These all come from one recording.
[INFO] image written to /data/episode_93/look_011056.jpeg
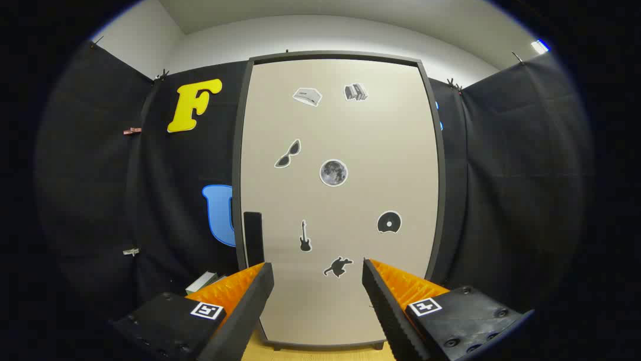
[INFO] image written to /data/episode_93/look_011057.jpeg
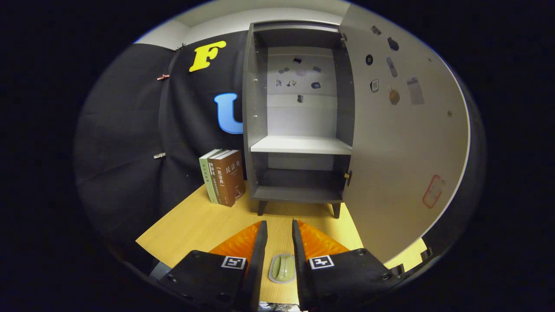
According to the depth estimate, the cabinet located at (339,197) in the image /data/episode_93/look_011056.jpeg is 12.2 in from the camera.
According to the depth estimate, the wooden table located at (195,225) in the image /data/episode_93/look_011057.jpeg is 18.4 in from the camera.
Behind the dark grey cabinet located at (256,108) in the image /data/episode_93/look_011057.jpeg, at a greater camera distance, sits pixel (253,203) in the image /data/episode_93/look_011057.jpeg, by 6.4 in.
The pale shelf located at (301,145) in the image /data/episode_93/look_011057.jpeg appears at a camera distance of 19.4 in.
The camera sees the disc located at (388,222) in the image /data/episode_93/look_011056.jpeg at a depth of 12.0 in.
